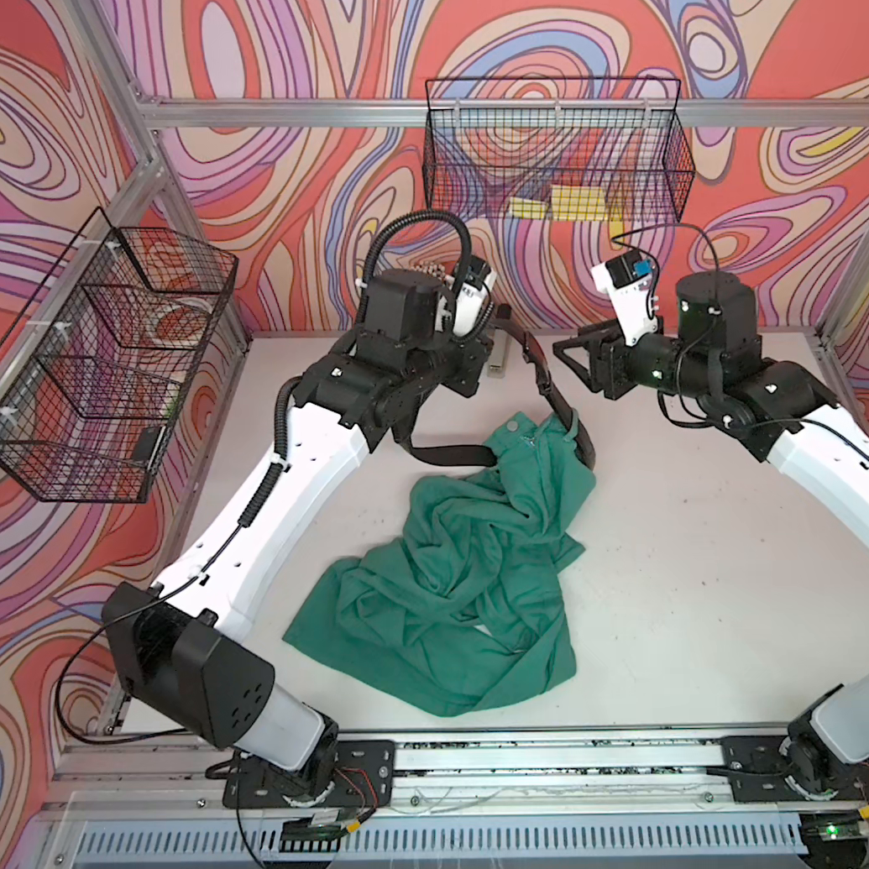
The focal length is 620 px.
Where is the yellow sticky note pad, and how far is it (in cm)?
(573, 207), 85.3 cm
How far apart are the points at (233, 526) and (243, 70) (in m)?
0.728
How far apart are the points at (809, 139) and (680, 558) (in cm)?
69.1
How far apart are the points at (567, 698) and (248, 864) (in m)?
0.409
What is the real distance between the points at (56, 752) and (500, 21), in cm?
110.5
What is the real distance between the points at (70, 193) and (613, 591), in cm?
90.6
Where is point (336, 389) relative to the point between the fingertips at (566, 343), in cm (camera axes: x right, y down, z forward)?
-21.5, 5.5, -21.1
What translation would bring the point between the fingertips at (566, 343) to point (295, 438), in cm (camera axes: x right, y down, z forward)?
-24.0, 9.5, -23.9
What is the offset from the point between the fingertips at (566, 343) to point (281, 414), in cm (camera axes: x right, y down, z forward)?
-25.3, 7.6, -23.5
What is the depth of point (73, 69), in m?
0.801
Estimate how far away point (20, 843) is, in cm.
70.0
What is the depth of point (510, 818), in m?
0.736
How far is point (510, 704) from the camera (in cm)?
78.5
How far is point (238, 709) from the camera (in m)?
0.444
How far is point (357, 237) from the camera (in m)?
1.105
